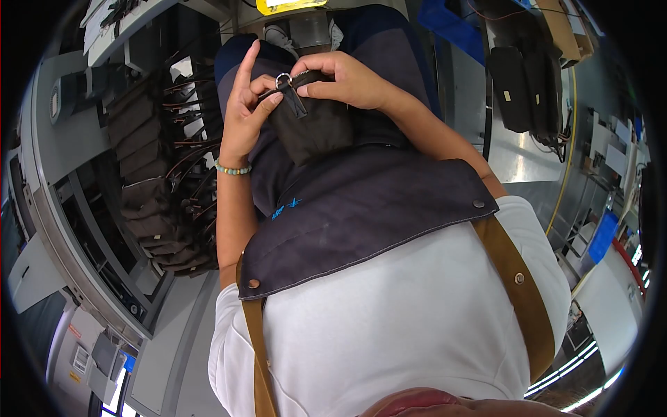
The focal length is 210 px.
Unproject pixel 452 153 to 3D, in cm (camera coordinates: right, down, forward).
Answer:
(17.6, -9.2, 26.3)

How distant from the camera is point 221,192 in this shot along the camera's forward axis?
11.61 inches

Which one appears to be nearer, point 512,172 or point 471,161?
point 471,161

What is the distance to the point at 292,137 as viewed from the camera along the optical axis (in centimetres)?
26.3

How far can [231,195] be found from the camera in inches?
11.64

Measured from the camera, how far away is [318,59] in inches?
7.76

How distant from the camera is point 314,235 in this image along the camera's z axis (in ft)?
0.622

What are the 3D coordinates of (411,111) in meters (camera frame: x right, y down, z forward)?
(0.105, -0.135, 0.237)

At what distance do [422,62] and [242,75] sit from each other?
759 mm

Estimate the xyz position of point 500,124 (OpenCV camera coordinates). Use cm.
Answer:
(47.8, -25.8, 41.5)

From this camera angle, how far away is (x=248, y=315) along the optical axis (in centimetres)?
16.3

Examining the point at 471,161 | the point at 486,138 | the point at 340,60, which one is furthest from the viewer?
the point at 486,138

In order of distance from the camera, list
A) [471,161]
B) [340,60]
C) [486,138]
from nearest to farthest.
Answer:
[340,60] → [471,161] → [486,138]

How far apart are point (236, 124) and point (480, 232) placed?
11.55 inches

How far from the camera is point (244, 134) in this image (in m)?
0.236

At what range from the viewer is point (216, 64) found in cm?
31.5

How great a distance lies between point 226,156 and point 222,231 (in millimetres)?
127

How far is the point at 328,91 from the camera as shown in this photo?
205 mm

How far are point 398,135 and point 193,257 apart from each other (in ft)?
2.091

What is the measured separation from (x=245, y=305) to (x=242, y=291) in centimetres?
1.3

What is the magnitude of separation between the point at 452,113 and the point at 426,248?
1173 millimetres
